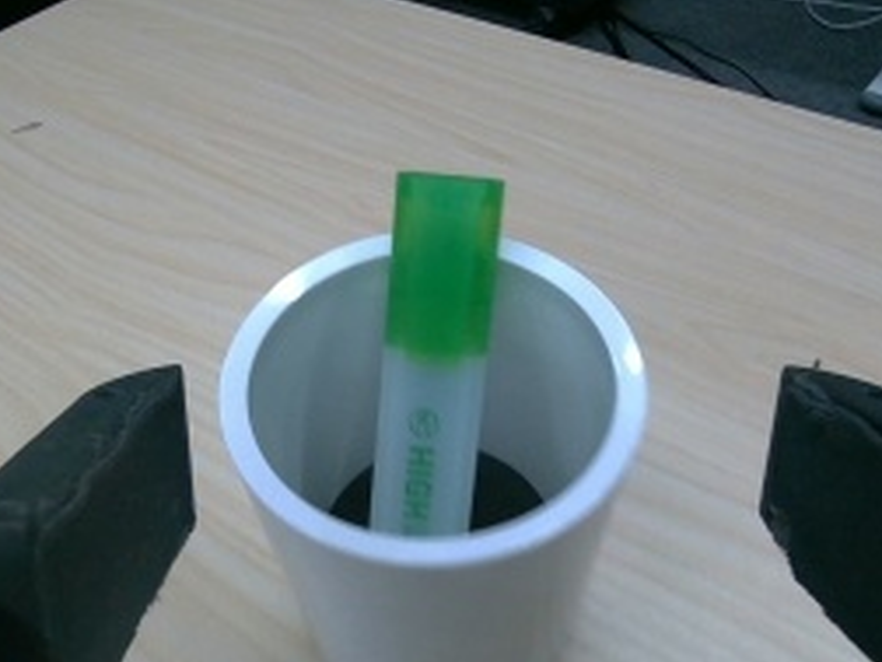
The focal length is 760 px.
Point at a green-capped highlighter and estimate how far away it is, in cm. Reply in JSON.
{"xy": [435, 359], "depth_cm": 17.4}
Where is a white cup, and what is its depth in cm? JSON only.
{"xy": [442, 625], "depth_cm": 14.8}
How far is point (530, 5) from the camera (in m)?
1.707
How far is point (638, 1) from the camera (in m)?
1.822
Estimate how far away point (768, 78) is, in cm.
157.0
